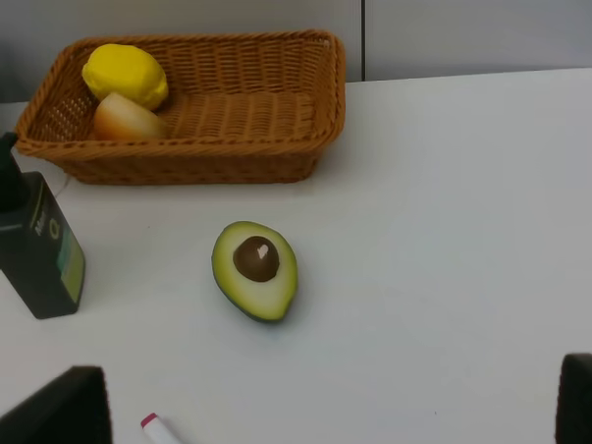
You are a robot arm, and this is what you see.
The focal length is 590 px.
Q: How far is the tan basket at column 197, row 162 from the end effector fingertips? A rough figure will do. Write numbers in words.
A: Seventeen inches.
Q: How far do I need to slide sideways to line up with the dark grey bottle? A rough figure will do. Write numbers in words.
A: Eight inches left.
Q: How far across, left or right, is the halved avocado from the jaws? A rough figure will do. Write numbers in words.
A: Two inches left.
Q: How far forward, along the gripper's axis, is the halved avocado from the tips of the jaws? A rough figure will do. Write numbers in words.
A: Twelve inches.
